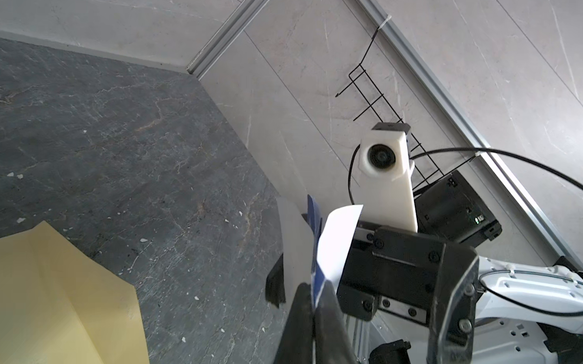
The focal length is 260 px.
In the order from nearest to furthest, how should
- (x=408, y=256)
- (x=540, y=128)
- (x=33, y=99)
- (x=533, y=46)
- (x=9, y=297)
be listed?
(x=408, y=256) → (x=9, y=297) → (x=33, y=99) → (x=533, y=46) → (x=540, y=128)

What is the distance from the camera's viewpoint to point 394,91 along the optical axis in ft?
2.076

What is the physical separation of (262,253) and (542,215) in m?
0.633

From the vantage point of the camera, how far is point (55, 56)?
442 millimetres

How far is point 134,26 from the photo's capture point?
544mm

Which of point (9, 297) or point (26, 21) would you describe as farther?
point (26, 21)

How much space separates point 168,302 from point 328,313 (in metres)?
0.356

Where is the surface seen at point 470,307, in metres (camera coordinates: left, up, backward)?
(-0.115, -0.074, -0.169)

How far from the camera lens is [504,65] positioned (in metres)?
0.538

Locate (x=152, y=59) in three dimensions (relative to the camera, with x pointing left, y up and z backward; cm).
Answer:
(33.4, 28.3, -64.6)

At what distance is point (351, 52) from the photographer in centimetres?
64.6

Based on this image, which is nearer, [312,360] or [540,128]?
[312,360]

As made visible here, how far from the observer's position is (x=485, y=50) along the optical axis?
1.782 feet

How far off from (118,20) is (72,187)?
0.340m

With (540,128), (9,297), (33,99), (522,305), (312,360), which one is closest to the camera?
(312,360)

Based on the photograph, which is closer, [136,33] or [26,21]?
[26,21]

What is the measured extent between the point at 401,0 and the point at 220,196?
23.61 inches

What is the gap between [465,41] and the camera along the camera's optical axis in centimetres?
55.3

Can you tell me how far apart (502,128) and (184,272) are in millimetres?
708

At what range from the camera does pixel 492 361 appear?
14.94 inches

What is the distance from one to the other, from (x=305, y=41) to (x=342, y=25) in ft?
0.351

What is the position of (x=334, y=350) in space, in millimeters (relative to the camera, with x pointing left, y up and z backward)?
(-11, -37, -67)

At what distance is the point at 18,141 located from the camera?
34.3cm
